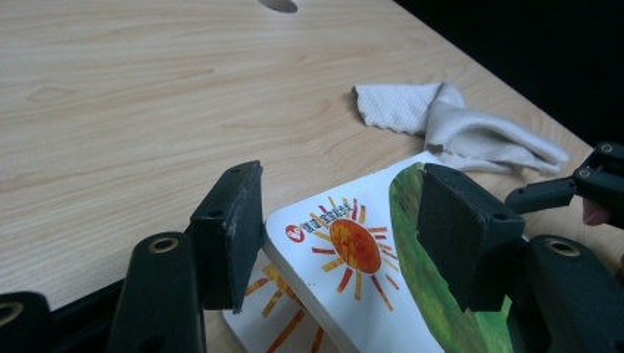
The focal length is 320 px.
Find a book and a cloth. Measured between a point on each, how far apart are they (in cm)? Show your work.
Book: at (373, 266), depth ~ 10.6 cm
Cloth: at (477, 143), depth ~ 27.5 cm
Offset across the image ~ 13.6 cm
Depth offset = 27.5 - 10.6 = 16.9 cm
Total distance = sqrt(offset across the image**2 + depth offset**2) = sqrt(13.6**2 + 16.9**2) = 21.7 cm
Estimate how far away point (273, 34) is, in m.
0.310
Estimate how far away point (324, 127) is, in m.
0.242
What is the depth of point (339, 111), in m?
0.262
